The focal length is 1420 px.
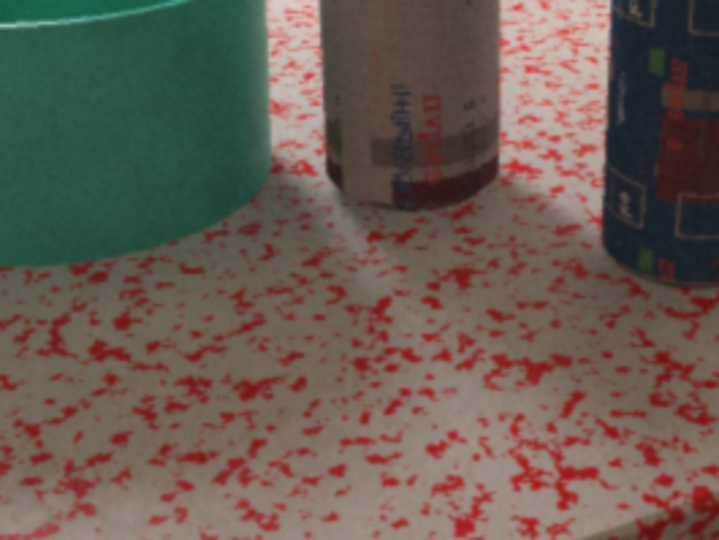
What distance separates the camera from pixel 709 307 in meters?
0.50

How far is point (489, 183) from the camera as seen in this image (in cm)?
58.1

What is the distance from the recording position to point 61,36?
50.3cm

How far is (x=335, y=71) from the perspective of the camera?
0.56 m

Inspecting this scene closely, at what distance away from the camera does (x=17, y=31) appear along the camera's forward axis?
50.0 cm

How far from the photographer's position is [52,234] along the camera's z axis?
541 millimetres

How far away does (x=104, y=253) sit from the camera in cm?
54.9

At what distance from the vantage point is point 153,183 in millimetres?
544
